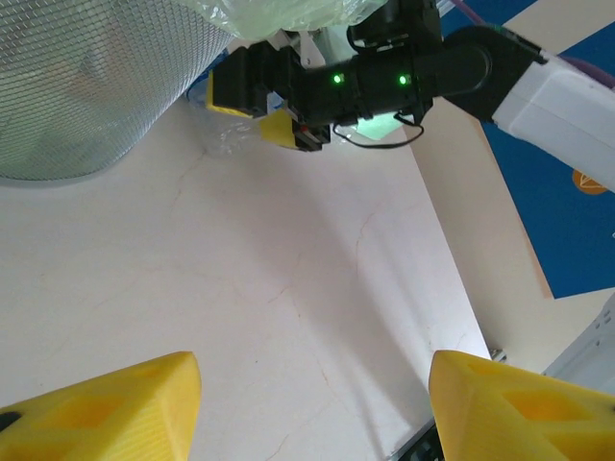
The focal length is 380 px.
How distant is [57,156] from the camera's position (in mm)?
265

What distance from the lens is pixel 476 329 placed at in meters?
0.717

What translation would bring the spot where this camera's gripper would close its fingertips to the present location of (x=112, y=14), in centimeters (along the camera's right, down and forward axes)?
(-8.4, -12.6, 6.5)

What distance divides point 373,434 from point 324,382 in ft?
0.315

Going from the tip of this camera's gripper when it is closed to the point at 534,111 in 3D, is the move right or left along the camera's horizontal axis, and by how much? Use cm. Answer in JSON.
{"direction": "right", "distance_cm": 16.7}

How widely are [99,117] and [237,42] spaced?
0.350 m

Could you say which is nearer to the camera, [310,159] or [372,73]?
[372,73]

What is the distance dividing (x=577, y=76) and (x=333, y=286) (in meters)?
0.330

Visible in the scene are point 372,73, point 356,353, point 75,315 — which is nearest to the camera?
point 75,315

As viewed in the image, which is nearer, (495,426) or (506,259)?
(495,426)

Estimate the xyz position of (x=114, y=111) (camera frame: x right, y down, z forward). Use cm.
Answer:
(-12.4, -7.6, 24.0)

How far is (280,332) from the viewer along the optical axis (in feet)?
1.336

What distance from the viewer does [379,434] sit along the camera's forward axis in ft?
1.487

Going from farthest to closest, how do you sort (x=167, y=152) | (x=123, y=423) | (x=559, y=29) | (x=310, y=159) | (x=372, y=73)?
(x=559, y=29), (x=310, y=159), (x=167, y=152), (x=372, y=73), (x=123, y=423)

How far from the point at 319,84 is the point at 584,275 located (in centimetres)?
61.6

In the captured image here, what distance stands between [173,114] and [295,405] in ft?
1.106

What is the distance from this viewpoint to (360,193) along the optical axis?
0.609 meters

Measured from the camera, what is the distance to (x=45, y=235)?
0.290m

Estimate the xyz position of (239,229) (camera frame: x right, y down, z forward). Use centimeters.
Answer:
(-7.6, -0.1, 41.9)

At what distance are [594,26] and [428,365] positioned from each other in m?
0.635

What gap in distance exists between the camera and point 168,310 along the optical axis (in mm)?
335

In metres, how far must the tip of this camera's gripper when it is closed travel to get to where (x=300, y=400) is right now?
0.333

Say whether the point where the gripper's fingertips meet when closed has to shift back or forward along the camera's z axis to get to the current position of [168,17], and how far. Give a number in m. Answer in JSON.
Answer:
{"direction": "forward", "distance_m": 0.077}

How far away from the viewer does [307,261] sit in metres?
0.473

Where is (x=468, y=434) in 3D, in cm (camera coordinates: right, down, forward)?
(3.1, 4.0, 7.3)

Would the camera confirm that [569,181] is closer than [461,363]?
No

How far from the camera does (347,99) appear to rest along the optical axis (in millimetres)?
346
